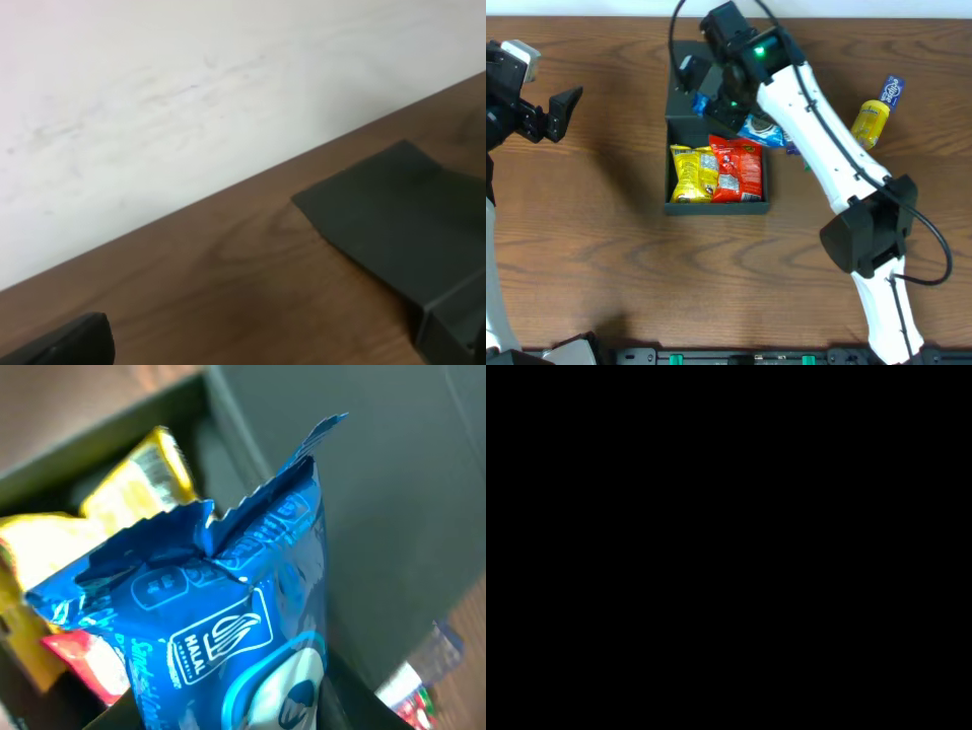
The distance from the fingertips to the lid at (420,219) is 37.3 centimeters.
